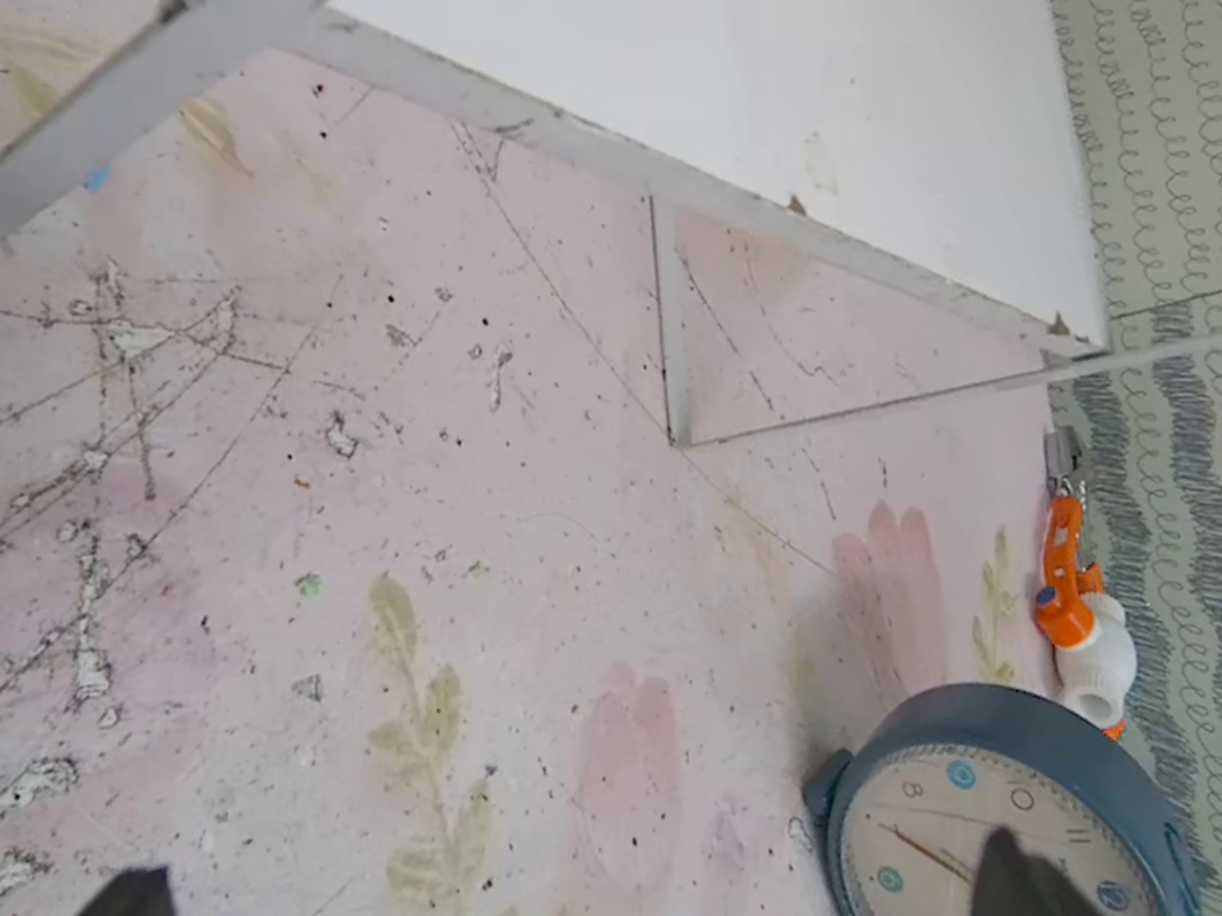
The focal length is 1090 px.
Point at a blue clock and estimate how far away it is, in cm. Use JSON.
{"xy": [974, 759], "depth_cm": 39.1}
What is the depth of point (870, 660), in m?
0.494
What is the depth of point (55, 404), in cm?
25.4
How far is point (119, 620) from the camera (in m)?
0.254
